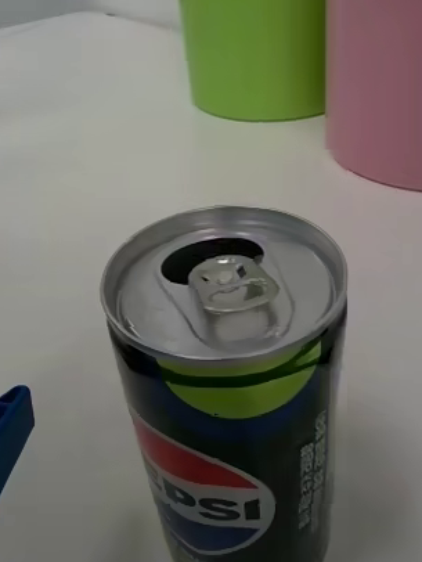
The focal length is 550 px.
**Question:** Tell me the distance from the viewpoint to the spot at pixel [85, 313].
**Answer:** It's 26.9 cm away.

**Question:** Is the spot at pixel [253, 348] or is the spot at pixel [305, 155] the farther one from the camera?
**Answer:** That's the spot at pixel [305, 155].

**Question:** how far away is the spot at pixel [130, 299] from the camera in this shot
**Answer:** 11.5 cm or so.

